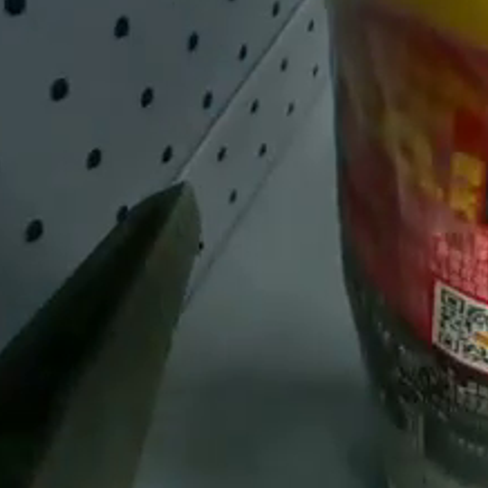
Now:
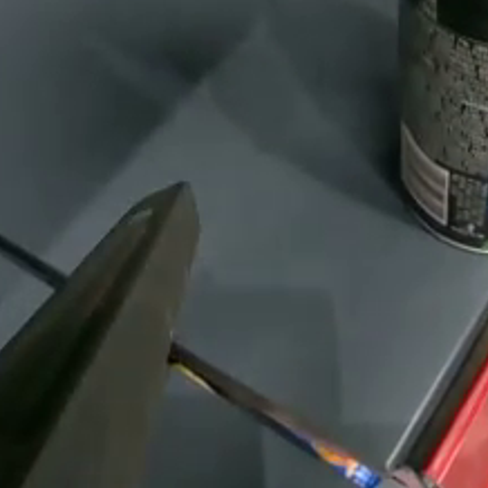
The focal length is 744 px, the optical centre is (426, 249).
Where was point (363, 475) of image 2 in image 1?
out of view
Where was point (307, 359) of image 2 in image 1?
out of view
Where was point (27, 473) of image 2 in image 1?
on the gripper
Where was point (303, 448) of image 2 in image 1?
out of view
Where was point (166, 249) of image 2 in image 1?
on the gripper
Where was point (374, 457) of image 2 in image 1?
out of view
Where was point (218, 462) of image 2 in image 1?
out of view
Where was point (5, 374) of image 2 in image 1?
on the gripper
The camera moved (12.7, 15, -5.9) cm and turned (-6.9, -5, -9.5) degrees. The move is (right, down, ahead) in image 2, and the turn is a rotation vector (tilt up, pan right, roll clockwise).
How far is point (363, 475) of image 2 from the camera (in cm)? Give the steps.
In image 1: out of view, so can't triangulate
Depth ≈ 22.1 cm
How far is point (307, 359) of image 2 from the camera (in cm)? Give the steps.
In image 1: out of view, so can't triangulate
Depth ≈ 23.7 cm
